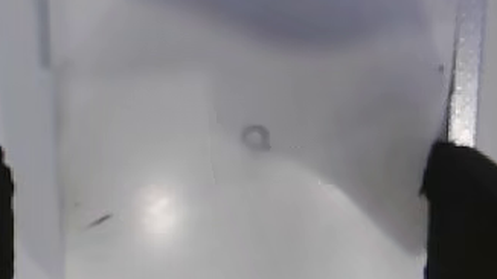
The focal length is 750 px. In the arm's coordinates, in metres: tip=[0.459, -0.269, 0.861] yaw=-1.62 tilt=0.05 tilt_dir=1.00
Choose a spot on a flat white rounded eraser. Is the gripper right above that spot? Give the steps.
Flat white rounded eraser: at (253, 80)
Going straight down, the gripper lands at: (217, 182)
Offset right in the picture ≈ 0.006 m
Offset up in the picture ≈ 0.018 m
Picture right, in the arm's axes = (cos(yaw), sin(yaw)) = (cos(-1.62), sin(-1.62)) = (-0.049, -0.999)
Picture up, in the arm's axes = (-sin(yaw), cos(yaw)) = (0.999, -0.049)
Move = offset right * picture right + offset up * picture up = 0.006 * (-0.049, -0.999) + 0.018 * (0.999, -0.049) = (0.018, -0.007) m
New position = tip + move = (0.459, -0.269) + (0.018, -0.007) = (0.477, -0.276) m
Length of the move = sqrt(0.018^2 + (-0.007)^2) = 0.019 m
Lined up (within 0.02 m)? 0.019 < 0.02, so yes
